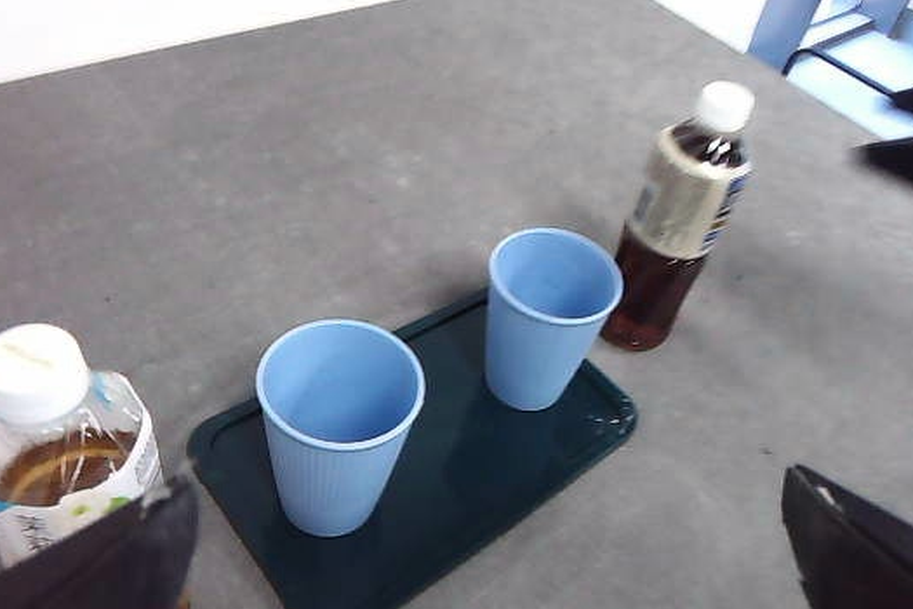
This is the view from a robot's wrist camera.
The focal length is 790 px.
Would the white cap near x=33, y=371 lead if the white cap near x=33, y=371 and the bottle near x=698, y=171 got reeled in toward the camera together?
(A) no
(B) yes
B
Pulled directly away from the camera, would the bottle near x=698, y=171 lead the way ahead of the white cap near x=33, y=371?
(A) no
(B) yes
B
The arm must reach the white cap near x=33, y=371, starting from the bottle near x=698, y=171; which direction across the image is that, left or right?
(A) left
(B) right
A
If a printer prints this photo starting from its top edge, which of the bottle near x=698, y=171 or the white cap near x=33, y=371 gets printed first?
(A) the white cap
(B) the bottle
B
